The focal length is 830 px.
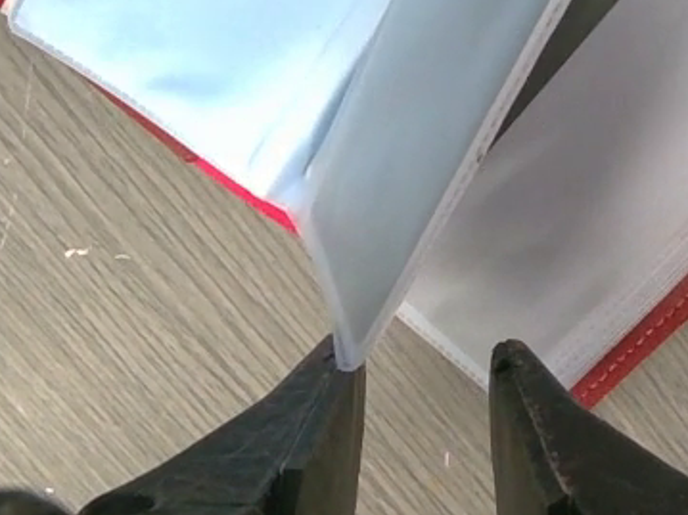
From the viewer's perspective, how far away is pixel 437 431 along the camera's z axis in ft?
0.641

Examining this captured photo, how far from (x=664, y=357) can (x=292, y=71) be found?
0.325 feet

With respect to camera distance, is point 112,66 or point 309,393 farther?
point 112,66

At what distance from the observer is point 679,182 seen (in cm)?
16.1

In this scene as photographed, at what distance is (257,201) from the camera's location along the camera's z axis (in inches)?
7.41

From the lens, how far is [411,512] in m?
0.205

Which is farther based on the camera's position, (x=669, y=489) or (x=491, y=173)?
(x=491, y=173)

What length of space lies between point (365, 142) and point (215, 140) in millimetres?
41

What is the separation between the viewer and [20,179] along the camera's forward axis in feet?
0.668

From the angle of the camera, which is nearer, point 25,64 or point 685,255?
point 685,255

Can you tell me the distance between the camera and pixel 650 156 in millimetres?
161

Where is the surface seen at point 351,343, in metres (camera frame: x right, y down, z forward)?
(0.002, 0.013, 0.126)

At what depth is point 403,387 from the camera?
194 millimetres

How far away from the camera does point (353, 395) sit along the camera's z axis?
0.128m

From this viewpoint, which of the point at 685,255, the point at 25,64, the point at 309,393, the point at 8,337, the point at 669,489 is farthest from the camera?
the point at 8,337

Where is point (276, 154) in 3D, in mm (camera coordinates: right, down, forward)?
(-13, -21, 175)

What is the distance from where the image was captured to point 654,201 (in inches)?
6.42

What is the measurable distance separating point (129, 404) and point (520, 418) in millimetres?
139

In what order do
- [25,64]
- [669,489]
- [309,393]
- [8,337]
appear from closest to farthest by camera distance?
[669,489]
[309,393]
[25,64]
[8,337]

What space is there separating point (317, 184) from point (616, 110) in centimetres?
6.1

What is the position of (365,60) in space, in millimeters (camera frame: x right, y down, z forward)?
(5, -39, 164)

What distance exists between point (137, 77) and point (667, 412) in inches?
5.32

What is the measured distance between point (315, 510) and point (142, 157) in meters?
0.121
